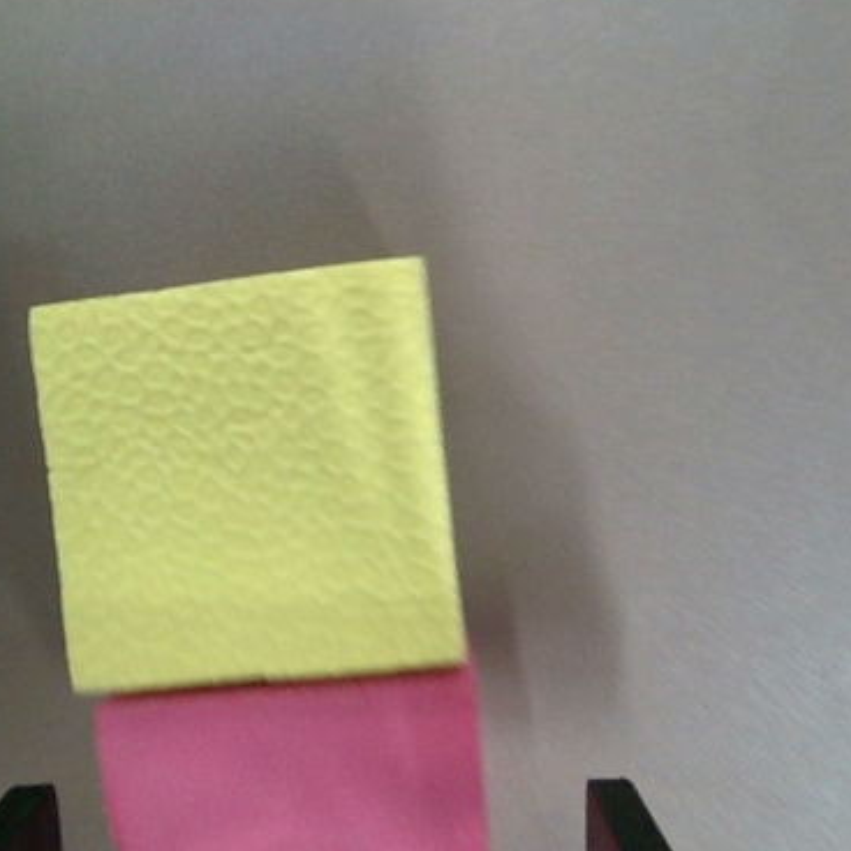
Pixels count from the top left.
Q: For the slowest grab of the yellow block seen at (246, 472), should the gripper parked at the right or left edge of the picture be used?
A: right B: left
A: A
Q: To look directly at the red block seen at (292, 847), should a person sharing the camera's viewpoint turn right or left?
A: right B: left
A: B
